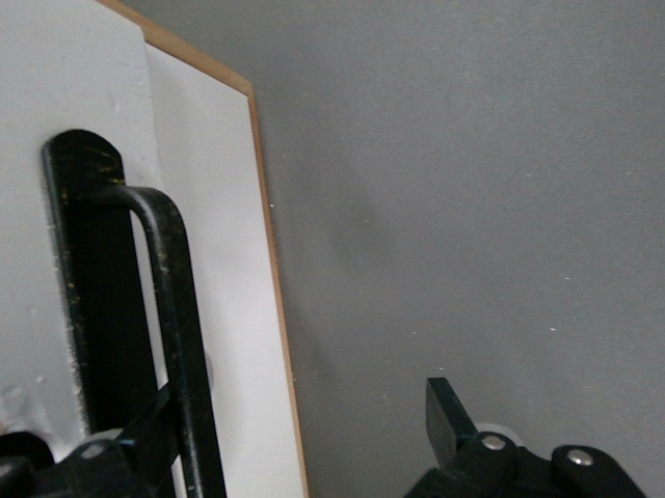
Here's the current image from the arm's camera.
distance from the black bar handle near (171, 311) to the point at (334, 294) is roughly 17.3 centimetres
distance from the white panel near (212, 259) to the point at (513, 422) is roughly 21.4 centimetres
distance from the point at (520, 298) to the point at (303, 378) is roughly 16.1 centimetres
distance from the point at (463, 325) to the point at (117, 365) is roughly 19.9 centimetres
Looking at the black bar handle near (171, 311) and the point at (334, 294), the one further back is the point at (334, 294).
From the viewpoint of this photo, the white panel near (212, 259) is 22.1 centimetres away.
